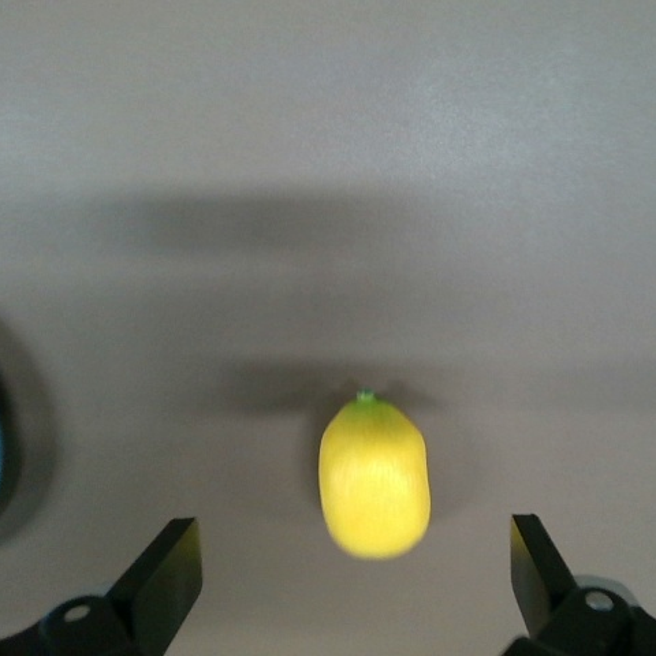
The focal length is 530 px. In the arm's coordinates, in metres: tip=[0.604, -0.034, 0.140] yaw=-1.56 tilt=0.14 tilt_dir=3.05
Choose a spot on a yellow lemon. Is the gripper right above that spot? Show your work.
Yellow lemon: at (371, 458)
Going straight down, the gripper lands at: (373, 372)
Error right in the image ≈ 0.000 m
Error up in the image ≈ -0.029 m
Image right, in the arm's axes = (cos(yaw), sin(yaw)) = (cos(-1.56), sin(-1.56)) = (0.011, -1.000)
Image up, in the arm's axes = (-sin(yaw), cos(yaw)) = (1.000, 0.011)
Move = error right × image right + error up × image up = 0.000 × (0.011, -1.000) + (-0.029) × (1.000, 0.011) = (-0.029, 0.000) m
Target = tip + move = (0.604, -0.034) + (-0.029, 0.000) = (0.575, -0.034) m
Length of the move = √((-0.029)² + 0.000²) = 0.029 m
Lined up (within 0.02 m)? 0.029 ≥ 0.02, so no
